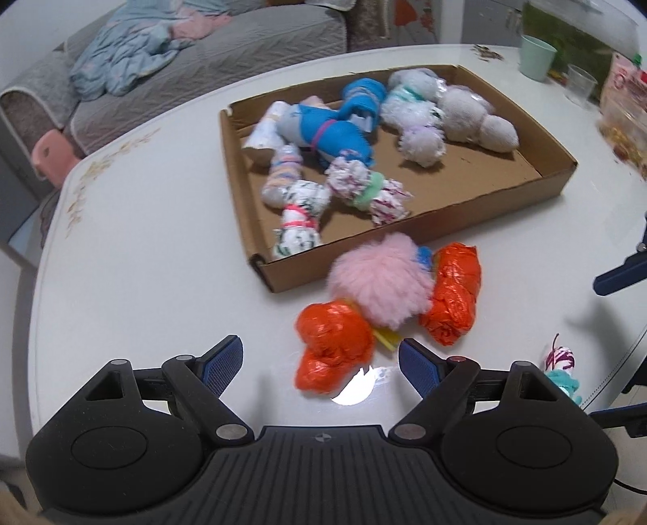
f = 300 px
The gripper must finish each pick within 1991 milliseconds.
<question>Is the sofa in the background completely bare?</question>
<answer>No, there is a light blue and pink cloth lying on it.</answer>
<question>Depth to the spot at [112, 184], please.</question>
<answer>32.0 cm</answer>
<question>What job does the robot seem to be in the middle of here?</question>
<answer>Sorting small soft items into a box</answer>
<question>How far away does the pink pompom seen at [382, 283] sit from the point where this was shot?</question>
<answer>16.4 cm</answer>
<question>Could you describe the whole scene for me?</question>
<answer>A black two-fingered gripper is over a white table where a shallow cardboard box holds several soft, tied bundles in blue, white and grey. A fluffy pink ball and shiny orange wrapped pieces lie just outside the box. A grey sofa with a cloth on it is behind the table, and cups and containers stand at the far right.</answer>
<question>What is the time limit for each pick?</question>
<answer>Each pick must be finished within 1991 milliseconds.</answer>
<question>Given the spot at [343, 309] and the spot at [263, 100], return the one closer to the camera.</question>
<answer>the spot at [343, 309]</answer>
